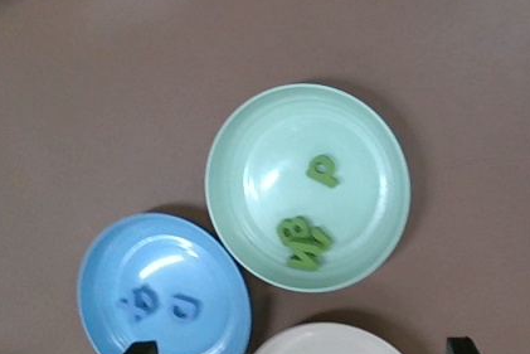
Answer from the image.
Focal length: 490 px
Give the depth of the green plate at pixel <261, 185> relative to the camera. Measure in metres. 0.491
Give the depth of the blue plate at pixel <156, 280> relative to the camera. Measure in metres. 0.529
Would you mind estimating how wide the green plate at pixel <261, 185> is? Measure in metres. 0.199
